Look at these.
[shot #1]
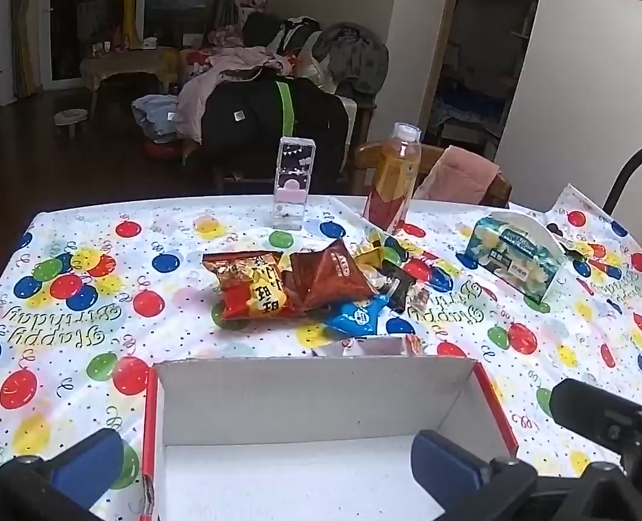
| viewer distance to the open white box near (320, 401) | 0.4 meters |
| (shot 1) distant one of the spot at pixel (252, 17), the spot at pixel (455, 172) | the spot at pixel (252, 17) |
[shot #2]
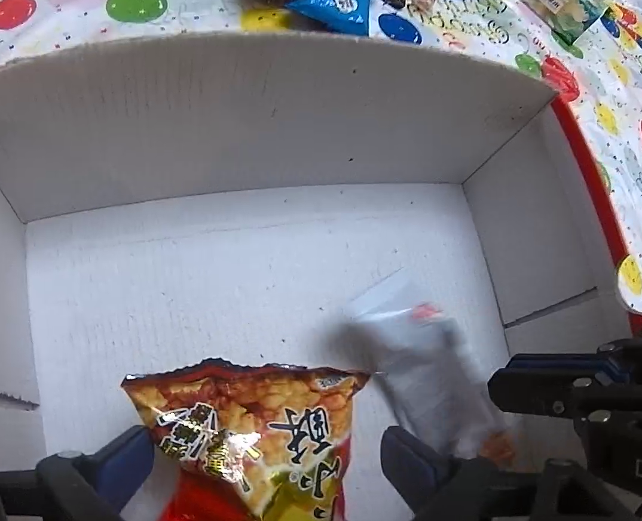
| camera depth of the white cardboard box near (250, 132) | 0.2 meters |
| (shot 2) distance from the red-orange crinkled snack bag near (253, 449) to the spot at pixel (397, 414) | 0.1 meters |
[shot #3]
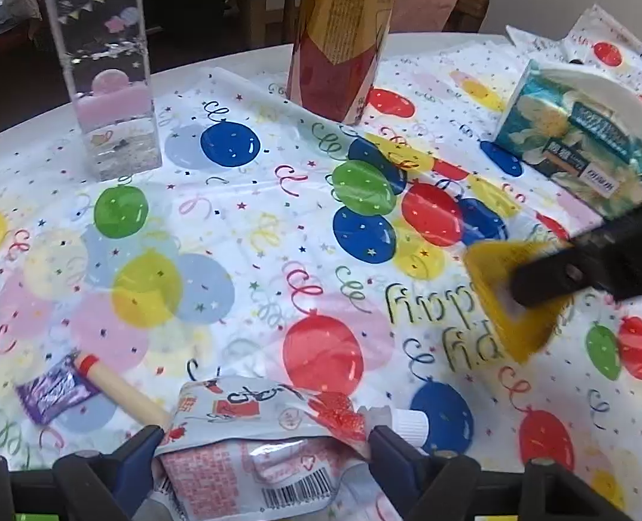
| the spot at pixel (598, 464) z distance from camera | 0.2 meters |
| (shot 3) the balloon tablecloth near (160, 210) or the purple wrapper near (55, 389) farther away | the balloon tablecloth |
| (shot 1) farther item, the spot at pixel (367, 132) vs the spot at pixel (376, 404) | the spot at pixel (367, 132) |
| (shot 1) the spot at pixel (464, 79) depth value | 4.5 meters |
